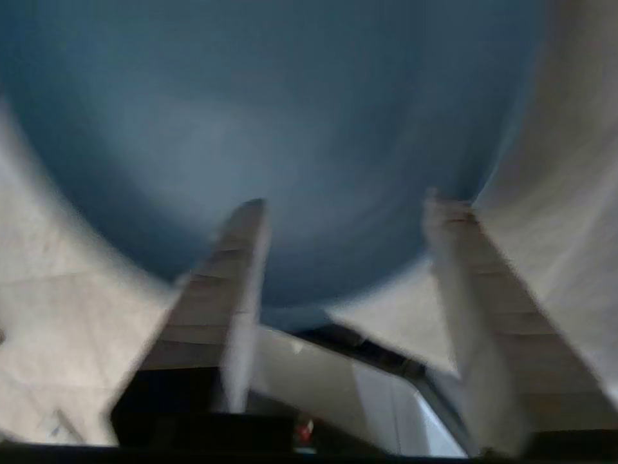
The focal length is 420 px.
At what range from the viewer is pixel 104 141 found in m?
0.16

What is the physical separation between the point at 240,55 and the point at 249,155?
0.117ft

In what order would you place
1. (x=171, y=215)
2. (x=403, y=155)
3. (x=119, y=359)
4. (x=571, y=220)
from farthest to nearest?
(x=119, y=359) > (x=171, y=215) > (x=403, y=155) > (x=571, y=220)

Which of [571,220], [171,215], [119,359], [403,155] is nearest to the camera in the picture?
[571,220]

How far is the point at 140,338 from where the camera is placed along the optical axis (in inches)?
39.79

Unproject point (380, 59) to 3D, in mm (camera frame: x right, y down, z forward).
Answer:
(22, -54, 130)

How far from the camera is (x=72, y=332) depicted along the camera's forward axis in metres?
1.14

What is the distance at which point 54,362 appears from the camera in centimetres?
121.6

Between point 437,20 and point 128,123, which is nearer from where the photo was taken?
point 437,20

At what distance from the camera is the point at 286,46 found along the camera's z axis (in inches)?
5.73

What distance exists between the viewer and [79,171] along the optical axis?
0.16 metres

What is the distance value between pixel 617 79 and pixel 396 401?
0.39 m

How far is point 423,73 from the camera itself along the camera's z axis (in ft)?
0.41

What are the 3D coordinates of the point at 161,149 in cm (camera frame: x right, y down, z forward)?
(-5.8, -3.2, 16.4)

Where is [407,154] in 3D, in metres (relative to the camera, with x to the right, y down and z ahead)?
(0.032, -0.025, 0.136)

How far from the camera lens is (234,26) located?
0.15m

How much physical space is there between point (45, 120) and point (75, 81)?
0.059 ft

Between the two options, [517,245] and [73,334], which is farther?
[73,334]

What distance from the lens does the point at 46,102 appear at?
0.493 ft

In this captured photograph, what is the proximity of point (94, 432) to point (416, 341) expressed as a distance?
136.0cm

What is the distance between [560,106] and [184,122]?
12.6cm

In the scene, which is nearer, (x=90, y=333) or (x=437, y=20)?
(x=437, y=20)

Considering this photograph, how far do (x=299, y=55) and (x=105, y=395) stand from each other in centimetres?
125.3
